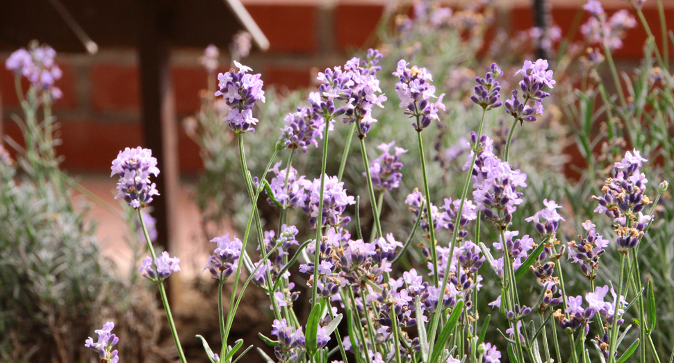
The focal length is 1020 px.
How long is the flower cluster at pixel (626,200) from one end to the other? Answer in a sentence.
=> Along its longest axis, the flower cluster at pixel (626,200) measures 4.9 centimeters.
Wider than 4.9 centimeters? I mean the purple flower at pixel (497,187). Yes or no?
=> No
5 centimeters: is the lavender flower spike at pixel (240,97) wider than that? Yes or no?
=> No
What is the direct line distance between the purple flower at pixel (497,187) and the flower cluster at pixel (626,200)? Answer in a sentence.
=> The distance of the purple flower at pixel (497,187) from the flower cluster at pixel (626,200) is about 6.8 centimeters.
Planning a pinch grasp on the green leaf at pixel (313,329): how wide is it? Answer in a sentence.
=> Measured across, the green leaf at pixel (313,329) comes to 0.5 centimeters.
